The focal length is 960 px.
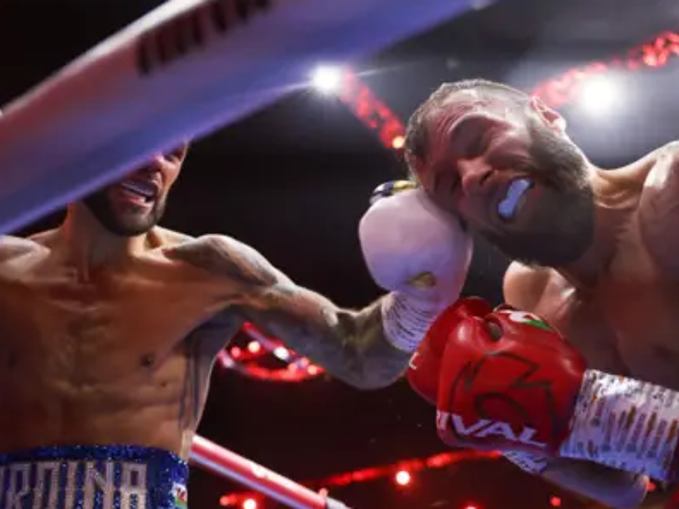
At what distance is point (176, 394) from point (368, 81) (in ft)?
12.5

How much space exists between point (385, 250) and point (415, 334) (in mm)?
203

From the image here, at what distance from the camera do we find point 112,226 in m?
1.76

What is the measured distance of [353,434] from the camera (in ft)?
33.3

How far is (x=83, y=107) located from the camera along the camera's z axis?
640mm

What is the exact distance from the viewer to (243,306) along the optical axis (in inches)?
70.9

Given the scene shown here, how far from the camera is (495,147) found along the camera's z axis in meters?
1.43

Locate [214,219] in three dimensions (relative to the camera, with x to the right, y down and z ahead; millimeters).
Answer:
(-868, -242, 6697)

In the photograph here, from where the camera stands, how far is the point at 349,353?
173cm

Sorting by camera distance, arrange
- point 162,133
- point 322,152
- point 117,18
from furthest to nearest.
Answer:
point 322,152 → point 117,18 → point 162,133

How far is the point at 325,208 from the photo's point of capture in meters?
7.07

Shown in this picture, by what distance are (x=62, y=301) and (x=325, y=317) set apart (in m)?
0.47

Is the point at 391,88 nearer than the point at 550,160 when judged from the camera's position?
No

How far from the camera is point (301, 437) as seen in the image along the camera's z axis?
402 inches

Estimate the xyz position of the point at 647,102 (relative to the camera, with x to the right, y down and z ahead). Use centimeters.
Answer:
(180, -89, 557)

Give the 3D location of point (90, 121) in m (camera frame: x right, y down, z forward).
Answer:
(-0.16, -0.09, 0.64)

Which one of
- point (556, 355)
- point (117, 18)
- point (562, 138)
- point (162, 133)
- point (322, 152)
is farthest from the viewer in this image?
point (322, 152)

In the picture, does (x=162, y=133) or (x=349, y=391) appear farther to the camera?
(x=349, y=391)

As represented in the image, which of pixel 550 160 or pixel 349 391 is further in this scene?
pixel 349 391

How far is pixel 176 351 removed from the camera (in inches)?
67.9

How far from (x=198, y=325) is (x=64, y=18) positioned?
9.21 feet

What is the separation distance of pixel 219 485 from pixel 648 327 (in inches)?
392

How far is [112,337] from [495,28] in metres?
3.60
